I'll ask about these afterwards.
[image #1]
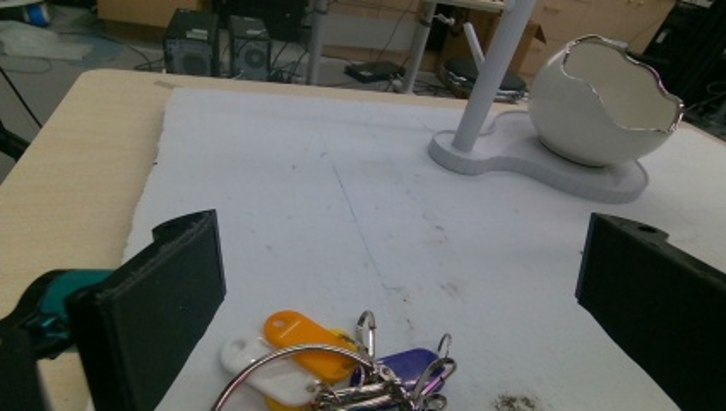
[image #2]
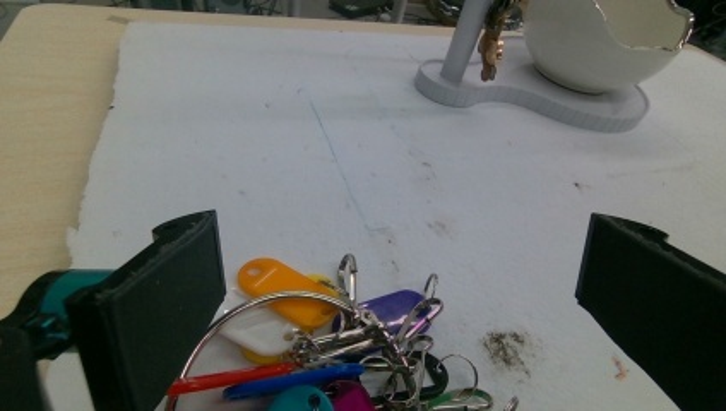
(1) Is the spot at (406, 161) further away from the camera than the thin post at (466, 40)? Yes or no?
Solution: no
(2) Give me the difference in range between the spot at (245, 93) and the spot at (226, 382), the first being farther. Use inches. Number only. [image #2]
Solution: 5.9
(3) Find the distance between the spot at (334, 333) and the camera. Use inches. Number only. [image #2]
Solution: 5.9
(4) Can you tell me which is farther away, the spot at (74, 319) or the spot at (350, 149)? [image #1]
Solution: spot at (350, 149)
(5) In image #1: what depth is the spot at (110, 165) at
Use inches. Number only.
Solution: 11.2
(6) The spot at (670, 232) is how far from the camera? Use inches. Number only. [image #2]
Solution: 10.0
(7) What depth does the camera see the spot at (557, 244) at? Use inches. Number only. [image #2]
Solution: 8.9
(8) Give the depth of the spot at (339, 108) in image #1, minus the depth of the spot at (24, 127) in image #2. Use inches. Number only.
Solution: 6.2
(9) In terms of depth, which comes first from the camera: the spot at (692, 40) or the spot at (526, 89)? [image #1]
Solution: spot at (526, 89)
